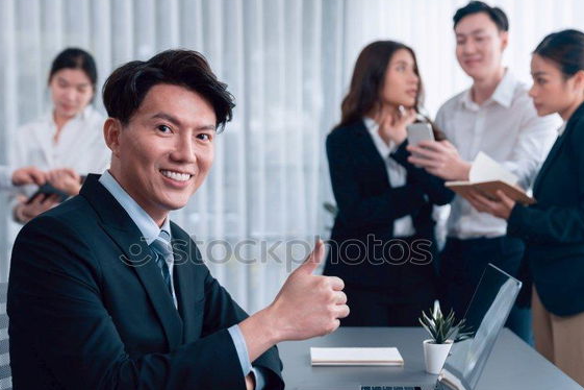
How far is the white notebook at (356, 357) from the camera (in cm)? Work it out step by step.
Edges: (309, 356), (402, 356)
Physical span ≈ 21.8 cm
Apparent span = 402 − 309 = 93 px
Focal length ≈ 750 px
Depth = focal length × physical span / apparent span = 750 × 21.8 / 93 = 175.8 cm
